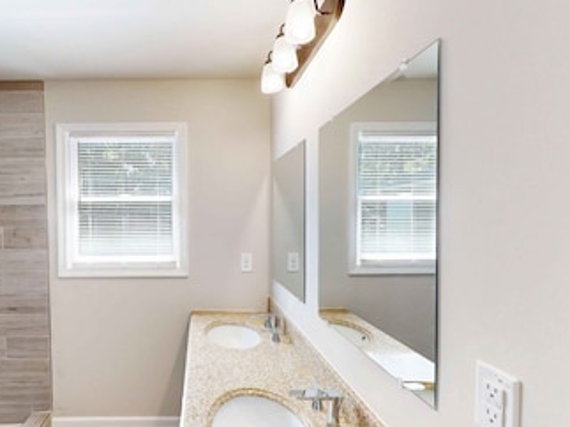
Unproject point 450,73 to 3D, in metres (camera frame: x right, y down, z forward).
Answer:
(0.29, -0.26, 0.89)

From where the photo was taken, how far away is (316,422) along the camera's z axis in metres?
1.35

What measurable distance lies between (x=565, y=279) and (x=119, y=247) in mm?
2573

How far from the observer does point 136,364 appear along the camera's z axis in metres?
2.70

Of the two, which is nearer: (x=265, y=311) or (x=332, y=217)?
(x=332, y=217)

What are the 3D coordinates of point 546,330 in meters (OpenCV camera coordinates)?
(0.34, 0.16, 0.67)

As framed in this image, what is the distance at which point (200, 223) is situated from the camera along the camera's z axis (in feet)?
9.13

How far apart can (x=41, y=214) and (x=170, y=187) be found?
0.86 meters

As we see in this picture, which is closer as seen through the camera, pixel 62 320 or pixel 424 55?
pixel 424 55

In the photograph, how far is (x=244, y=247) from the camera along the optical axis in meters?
2.85

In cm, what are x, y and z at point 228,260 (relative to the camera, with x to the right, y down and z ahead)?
(-40, 31, 282)

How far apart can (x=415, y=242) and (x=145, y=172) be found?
216 centimetres

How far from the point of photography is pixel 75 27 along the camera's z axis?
74.8 inches

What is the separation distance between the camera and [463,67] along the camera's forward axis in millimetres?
856

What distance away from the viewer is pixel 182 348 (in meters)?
2.75

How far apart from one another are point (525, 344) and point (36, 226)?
270 centimetres

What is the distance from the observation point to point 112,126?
8.76 ft

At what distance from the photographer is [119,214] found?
8.96ft

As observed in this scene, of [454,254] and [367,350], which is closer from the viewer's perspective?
[454,254]

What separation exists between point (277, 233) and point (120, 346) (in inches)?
50.5

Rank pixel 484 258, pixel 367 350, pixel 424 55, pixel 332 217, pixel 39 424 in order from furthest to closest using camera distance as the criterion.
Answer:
pixel 39 424 > pixel 332 217 > pixel 367 350 > pixel 424 55 > pixel 484 258

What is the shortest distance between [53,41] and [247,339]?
1.92 meters

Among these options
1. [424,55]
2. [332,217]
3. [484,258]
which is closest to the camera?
[484,258]
